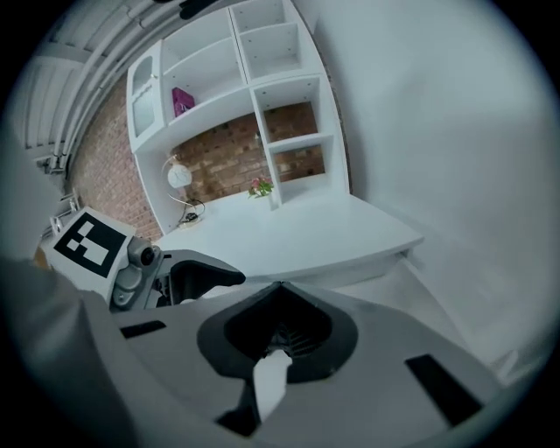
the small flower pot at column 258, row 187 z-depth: 529 mm
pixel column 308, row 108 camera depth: 654 mm
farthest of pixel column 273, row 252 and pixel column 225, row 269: pixel column 273, row 252
